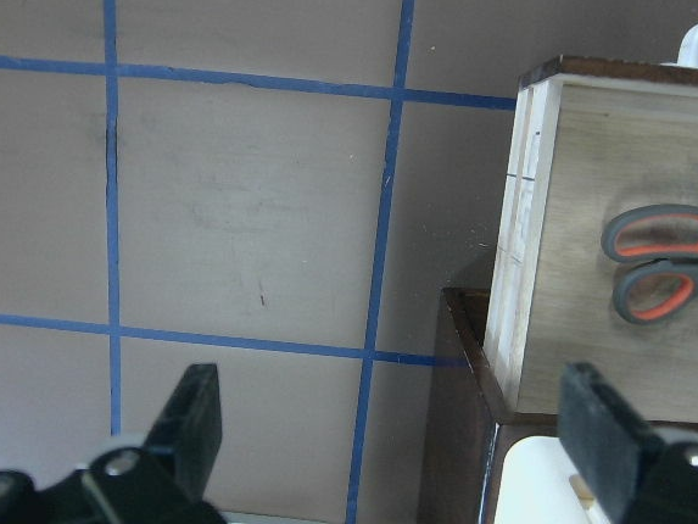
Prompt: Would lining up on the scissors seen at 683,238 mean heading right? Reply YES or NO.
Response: YES

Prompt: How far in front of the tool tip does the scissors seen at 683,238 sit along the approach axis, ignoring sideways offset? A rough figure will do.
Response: The gripper's remaining advance to be level with the scissors seen at 683,238 is 21 cm.

